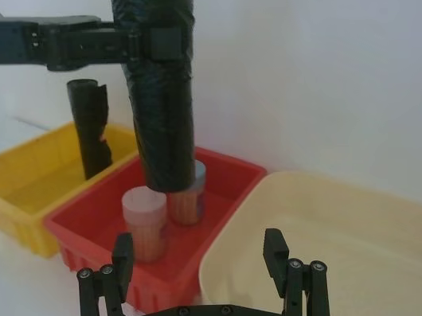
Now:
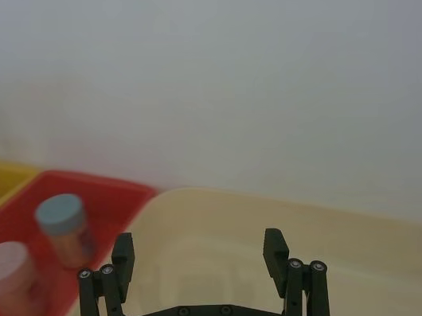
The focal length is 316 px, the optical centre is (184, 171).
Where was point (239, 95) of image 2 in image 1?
[373, 93]
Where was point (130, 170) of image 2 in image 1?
[243, 150]
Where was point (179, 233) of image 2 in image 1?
[279, 214]
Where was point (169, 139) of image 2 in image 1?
[291, 126]
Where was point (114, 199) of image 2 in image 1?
[223, 173]
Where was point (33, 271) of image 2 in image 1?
[166, 214]
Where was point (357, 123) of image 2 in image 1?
out of view
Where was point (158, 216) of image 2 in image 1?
[268, 193]
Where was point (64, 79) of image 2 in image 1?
[206, 61]
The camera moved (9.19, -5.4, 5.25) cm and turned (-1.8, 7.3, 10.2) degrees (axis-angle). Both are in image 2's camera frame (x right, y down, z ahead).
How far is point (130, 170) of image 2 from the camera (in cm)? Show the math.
In image 1: (243, 150)
Lens distortion: small
With the camera's turn undone = (243, 150) rotated by (1.8, -7.3, -10.2) degrees = (197, 134)
Disparity in x = 197 − 130 = 67 px
Pixels from centre = 197 − 184 = 13 px
Depth = (focal length × move right − pixels from centre × move ahead) / disparity = (316 × 9.19 − 13 × 5.25) / 67 = (2904.04 − 68.25) / 67 = 2835.79 / 67 = 42.3 cm
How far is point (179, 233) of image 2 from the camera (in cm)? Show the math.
In image 1: (279, 214)
Lens distortion: small
With the camera's turn undone = (279, 214) rotated by (1.8, -7.3, -10.2) degrees = (241, 189)
Disparity in x = 241 − 179 = 62 px
Pixels from centre = 241 − 184 = 57 px
Depth = (focal length × move right − pixels from centre × move ahead) / disparity = (316 × 9.19 − 57 × 5.25) / 62 = (2904.04 − 299.25) / 62 = 2604.79 / 62 = 42.0 cm
